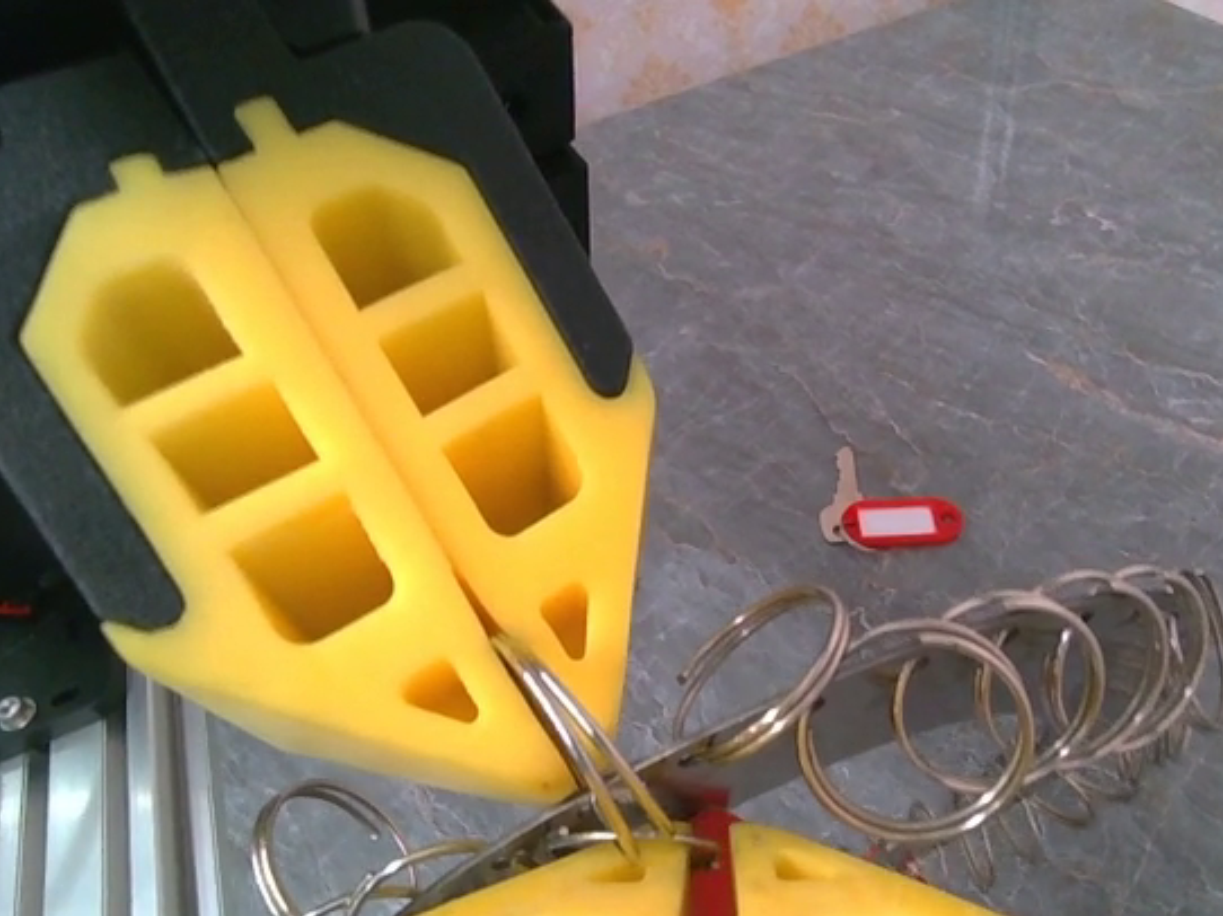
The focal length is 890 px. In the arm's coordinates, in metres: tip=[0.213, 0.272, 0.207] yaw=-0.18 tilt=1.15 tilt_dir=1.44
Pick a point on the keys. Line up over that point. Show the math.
Keys: pixel (896, 526)
Going straight down, the gripper lands at: (716, 866)
Gap right in the picture ~ 0.052 m
Gap up in the picture ~ 0.198 m
Picture right, in the arm's axes = (cos(yaw), sin(yaw)) = (cos(-0.18), sin(-0.18)) = (0.984, -0.179)
Picture up, in the arm's axes = (-sin(yaw), cos(yaw)) = (0.179, 0.984)
Move = gap right * picture right + gap up * picture up = 0.052 * (0.984, -0.179) + 0.198 * (0.179, 0.984) = (0.087, 0.186) m
Target = tip + move = (0.213, 0.272) + (0.087, 0.186) = (0.300, 0.458) m
Length of the move = sqrt(0.087**2 + 0.186**2) = 0.205 m
Lined up before the move (within 0.02 m)? 0.205 >= 0.02, so no
